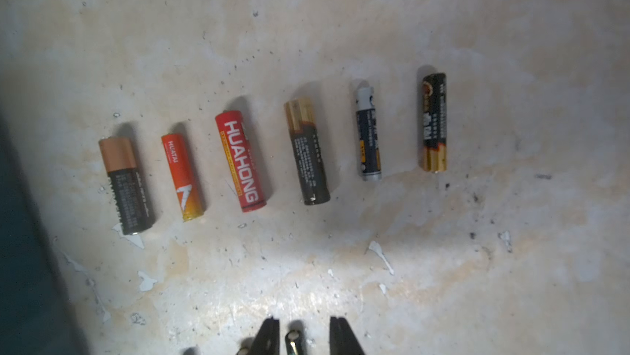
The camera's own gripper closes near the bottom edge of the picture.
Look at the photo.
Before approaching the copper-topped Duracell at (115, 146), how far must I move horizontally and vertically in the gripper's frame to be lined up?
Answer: 9.7 cm to the left / 5.1 cm up
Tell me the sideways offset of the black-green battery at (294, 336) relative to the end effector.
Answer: 0.4 cm to the left
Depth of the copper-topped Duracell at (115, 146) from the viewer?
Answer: Approx. 12.7 cm
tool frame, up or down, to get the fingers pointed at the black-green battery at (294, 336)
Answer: Down
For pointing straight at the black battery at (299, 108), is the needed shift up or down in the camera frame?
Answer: Up
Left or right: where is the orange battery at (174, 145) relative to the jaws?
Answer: Left
